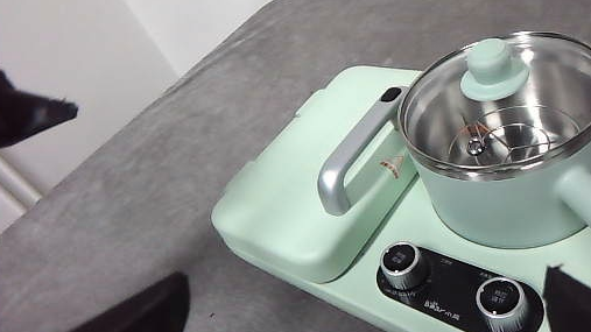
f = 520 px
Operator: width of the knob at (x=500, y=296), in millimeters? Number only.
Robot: 30
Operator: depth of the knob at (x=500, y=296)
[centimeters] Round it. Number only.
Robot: 36
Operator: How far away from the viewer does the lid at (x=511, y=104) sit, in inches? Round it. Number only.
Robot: 15
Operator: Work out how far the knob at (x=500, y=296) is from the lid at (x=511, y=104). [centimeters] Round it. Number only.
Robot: 14
